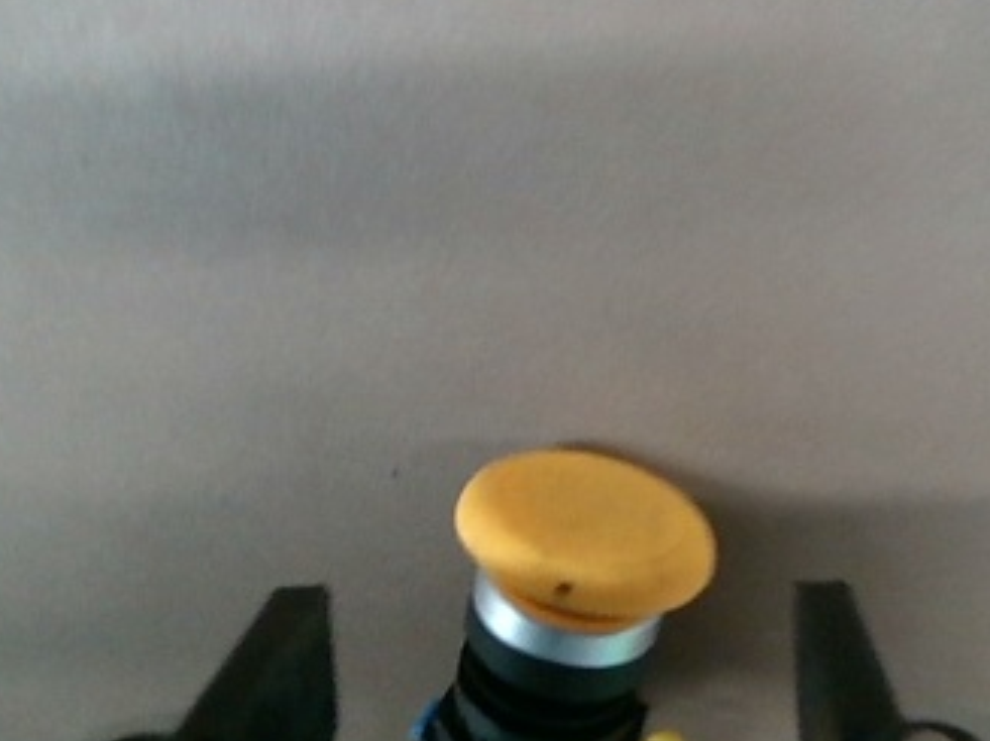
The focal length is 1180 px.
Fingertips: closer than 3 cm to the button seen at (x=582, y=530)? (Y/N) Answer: Y
